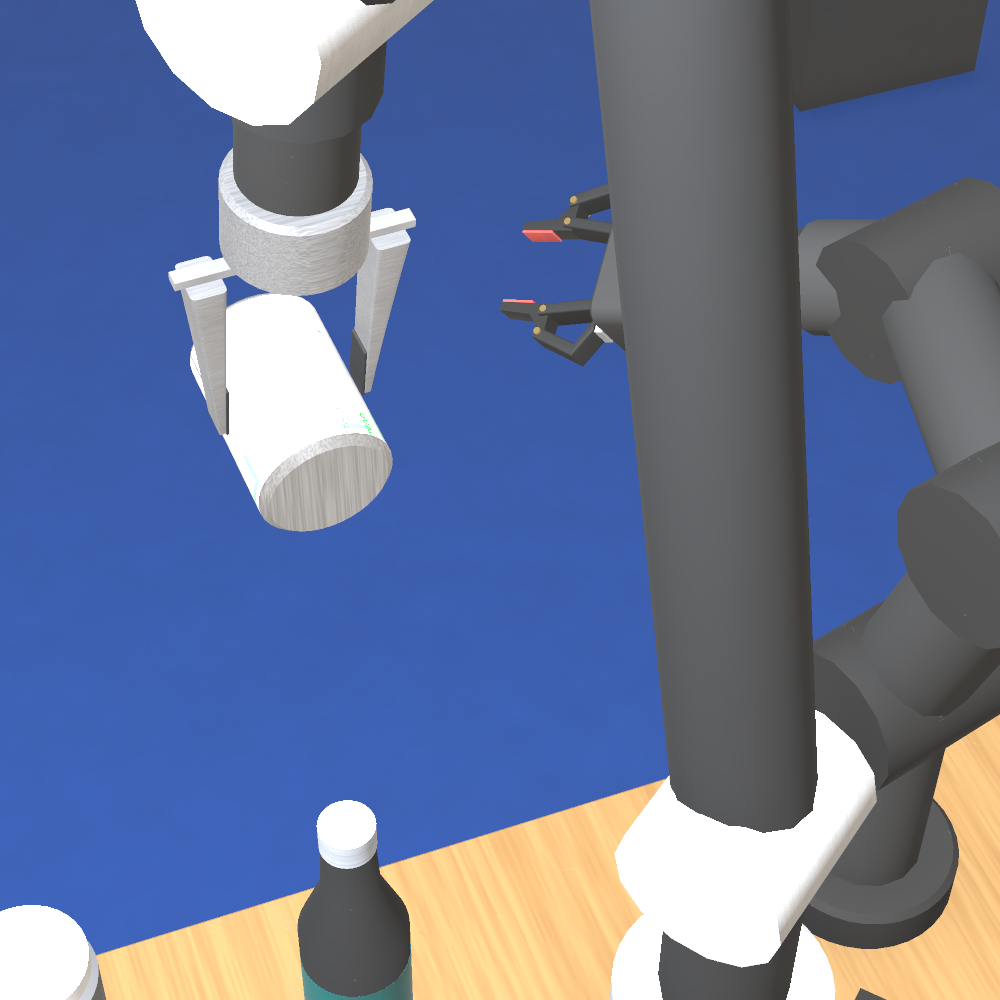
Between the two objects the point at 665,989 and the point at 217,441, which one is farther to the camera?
the point at 217,441

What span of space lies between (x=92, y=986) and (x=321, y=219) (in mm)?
434

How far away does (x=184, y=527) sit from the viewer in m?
2.59

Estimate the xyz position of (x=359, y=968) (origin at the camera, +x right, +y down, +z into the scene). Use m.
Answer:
(-0.074, 0.246, 1.203)

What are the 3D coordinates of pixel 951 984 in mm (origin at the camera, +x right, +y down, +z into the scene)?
(268, 287, 1361)

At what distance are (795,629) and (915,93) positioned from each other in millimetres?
2200

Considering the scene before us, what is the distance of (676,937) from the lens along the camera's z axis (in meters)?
1.21

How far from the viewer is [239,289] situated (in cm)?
286.0

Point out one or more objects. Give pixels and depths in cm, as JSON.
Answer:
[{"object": "can", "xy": [297, 416], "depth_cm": 115.9}]

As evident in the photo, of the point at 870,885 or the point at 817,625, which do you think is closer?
the point at 870,885

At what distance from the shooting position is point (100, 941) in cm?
222.1

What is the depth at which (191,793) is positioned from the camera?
2340 millimetres

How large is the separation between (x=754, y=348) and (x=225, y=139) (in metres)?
2.21

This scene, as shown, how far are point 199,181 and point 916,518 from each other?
80.04 inches

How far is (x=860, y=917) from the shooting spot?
135.3 centimetres

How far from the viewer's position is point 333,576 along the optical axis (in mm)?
2540

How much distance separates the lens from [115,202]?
2971 mm

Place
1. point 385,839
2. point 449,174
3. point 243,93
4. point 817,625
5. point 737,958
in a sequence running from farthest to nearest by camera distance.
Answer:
point 449,174 > point 817,625 > point 385,839 > point 737,958 > point 243,93
